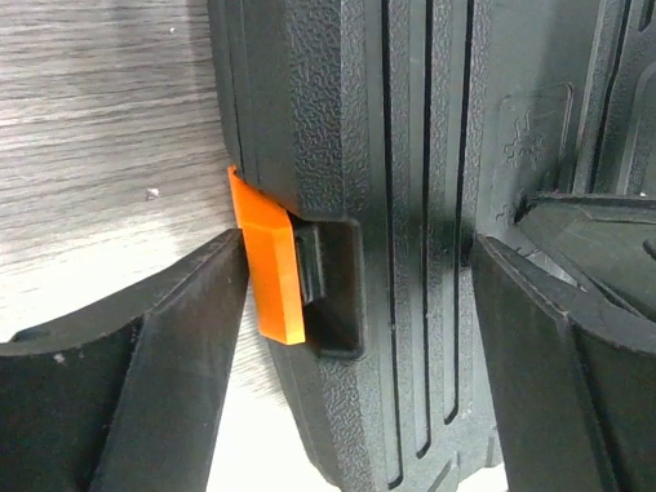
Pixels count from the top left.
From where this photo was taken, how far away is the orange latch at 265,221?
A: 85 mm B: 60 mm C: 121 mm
C
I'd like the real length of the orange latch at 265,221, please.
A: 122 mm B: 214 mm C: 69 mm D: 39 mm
D
